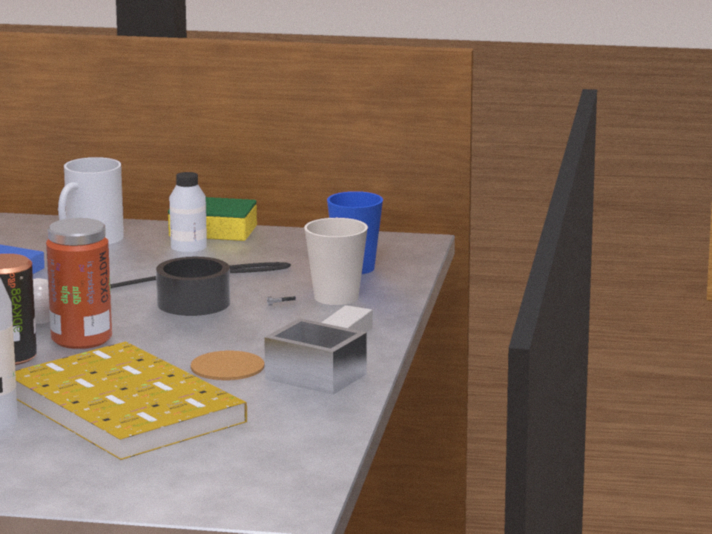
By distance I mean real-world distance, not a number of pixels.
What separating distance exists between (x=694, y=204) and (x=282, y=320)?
2872 millimetres

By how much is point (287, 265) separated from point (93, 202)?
0.293 metres

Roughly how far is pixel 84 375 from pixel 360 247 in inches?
17.66

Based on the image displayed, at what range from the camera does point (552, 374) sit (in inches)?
95.77

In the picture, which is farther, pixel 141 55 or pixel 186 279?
pixel 141 55

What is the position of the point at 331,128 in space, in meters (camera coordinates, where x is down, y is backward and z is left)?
(-0.199, -3.190, 0.036)

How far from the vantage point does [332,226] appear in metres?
2.875

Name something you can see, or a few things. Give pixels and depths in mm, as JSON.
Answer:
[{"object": "bolt", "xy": [278, 300], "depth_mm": 2841}]

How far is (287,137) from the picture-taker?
3.205 meters

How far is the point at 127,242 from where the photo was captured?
10.135ft

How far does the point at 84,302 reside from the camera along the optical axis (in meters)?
2.669

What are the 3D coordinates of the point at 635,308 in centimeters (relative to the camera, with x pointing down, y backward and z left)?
(8.9, -477.8, -60.3)

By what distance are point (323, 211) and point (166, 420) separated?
2.845ft

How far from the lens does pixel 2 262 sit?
8.606ft

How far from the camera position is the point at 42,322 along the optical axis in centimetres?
276.8

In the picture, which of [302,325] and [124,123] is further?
[124,123]

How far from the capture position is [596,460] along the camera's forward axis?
400.9cm

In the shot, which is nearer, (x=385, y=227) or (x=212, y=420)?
(x=212, y=420)
